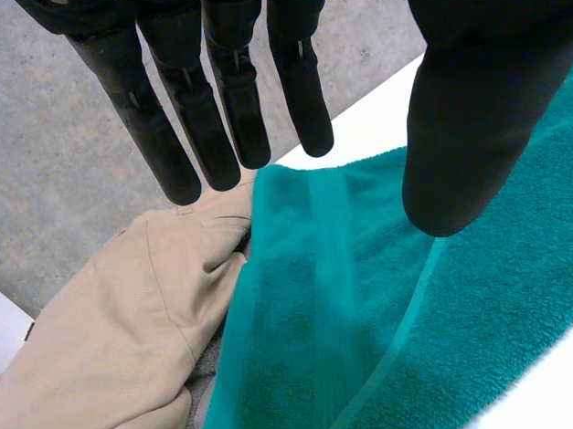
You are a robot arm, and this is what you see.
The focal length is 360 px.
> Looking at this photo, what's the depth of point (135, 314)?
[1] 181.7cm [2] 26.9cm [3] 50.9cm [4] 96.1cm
2
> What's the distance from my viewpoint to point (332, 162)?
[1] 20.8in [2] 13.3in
1
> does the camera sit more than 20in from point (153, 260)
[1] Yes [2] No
2
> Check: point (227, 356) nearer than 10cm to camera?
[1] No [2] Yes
1
